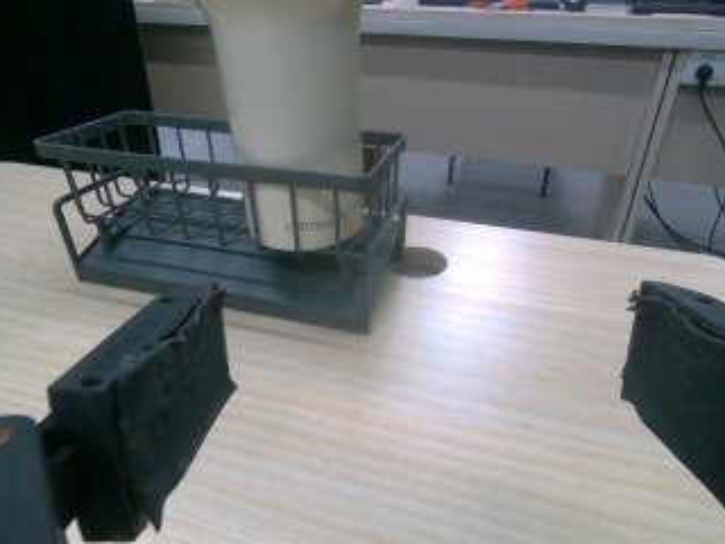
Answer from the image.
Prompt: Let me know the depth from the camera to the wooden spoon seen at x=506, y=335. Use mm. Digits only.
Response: not in view

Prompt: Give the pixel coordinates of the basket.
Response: x=229, y=243

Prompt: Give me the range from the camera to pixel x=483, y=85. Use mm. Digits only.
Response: 1413

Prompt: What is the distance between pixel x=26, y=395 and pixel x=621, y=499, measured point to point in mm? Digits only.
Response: 305

